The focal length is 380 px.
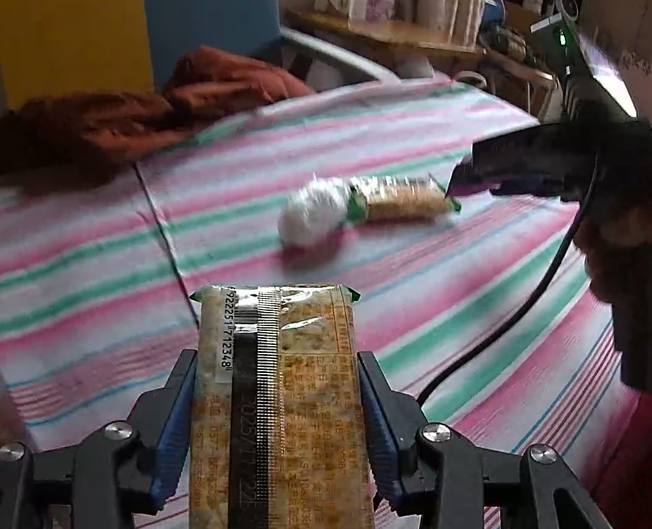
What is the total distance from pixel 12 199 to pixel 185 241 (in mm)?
221

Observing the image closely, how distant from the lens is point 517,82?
1692 mm

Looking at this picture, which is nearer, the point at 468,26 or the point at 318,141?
the point at 318,141

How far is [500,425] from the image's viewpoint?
0.666 feet

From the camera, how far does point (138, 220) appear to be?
0.290 meters

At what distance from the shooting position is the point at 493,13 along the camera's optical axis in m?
1.499

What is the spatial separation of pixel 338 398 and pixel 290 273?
178 mm

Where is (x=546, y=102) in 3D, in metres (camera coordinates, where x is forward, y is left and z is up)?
(1.735, -1.296, 0.903)

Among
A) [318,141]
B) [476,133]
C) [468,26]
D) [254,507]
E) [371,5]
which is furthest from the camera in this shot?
[468,26]

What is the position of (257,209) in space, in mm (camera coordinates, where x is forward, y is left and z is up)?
(323, 60, 48)

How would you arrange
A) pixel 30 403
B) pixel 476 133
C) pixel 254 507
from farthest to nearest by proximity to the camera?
pixel 476 133
pixel 30 403
pixel 254 507

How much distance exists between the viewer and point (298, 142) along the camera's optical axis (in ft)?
1.382

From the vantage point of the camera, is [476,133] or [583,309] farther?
[476,133]

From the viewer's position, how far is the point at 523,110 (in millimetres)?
1751

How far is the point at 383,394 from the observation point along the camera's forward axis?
0.312 ft

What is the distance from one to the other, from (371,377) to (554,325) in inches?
9.71

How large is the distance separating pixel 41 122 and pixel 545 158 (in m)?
0.464

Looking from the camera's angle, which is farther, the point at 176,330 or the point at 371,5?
the point at 371,5

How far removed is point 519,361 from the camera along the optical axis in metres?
0.241

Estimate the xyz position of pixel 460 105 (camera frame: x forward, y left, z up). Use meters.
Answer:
(0.615, -0.254, 0.287)

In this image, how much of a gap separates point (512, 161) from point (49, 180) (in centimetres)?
42.3

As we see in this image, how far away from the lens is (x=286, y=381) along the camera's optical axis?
0.334 feet

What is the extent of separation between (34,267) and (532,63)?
1.911m
